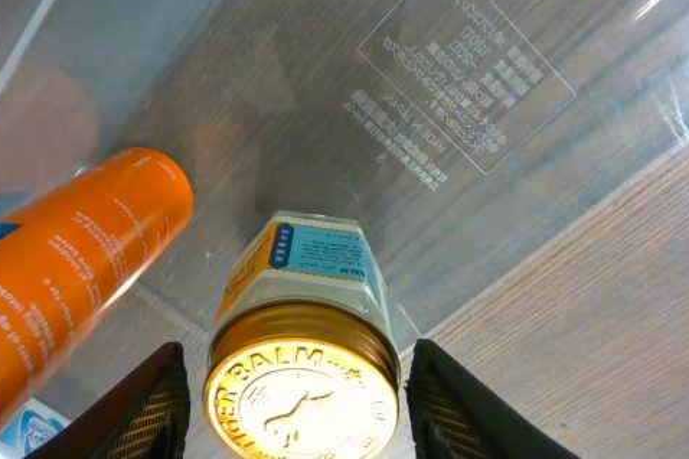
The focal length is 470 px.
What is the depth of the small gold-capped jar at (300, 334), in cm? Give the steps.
Real size ≈ 3.4 cm
Endpoints: (216, 334), (389, 334)
Size in pixels = 389 − 216 = 173 px
Distance = focal length × real size / size in pixels = 470 × 3.4 / 173 = 9.2 cm
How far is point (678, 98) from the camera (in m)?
0.117
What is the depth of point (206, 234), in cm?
14.1
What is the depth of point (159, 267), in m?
0.147
